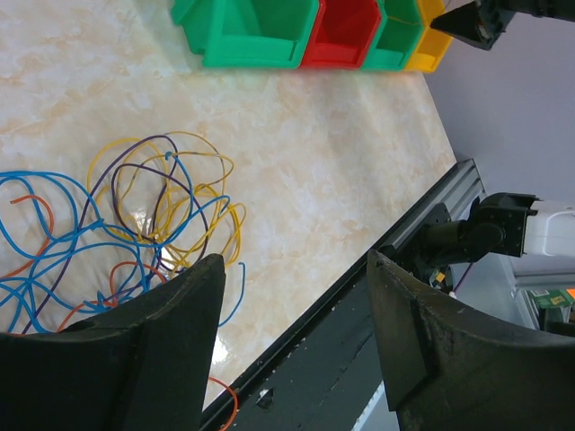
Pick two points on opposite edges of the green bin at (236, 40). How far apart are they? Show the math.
Physical span ≈ 12.3 cm
Edges: (186, 34), (309, 34)
Span in pixels = 309 − 186 = 123 px
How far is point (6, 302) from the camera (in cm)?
21.0
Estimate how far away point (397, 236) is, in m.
0.501
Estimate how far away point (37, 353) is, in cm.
4.5
